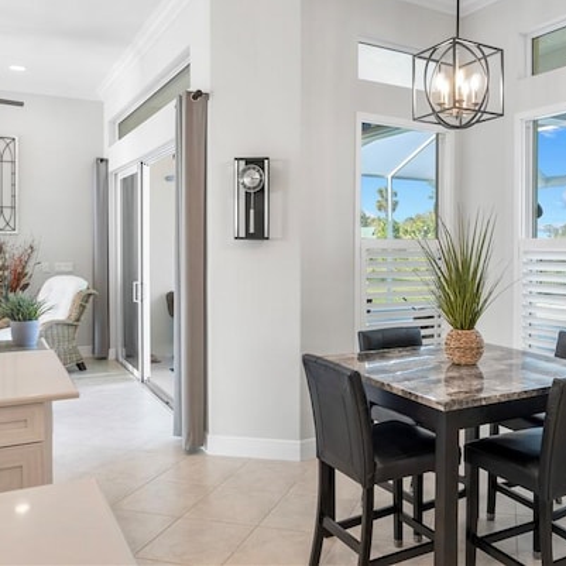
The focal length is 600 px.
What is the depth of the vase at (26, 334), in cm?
586.3
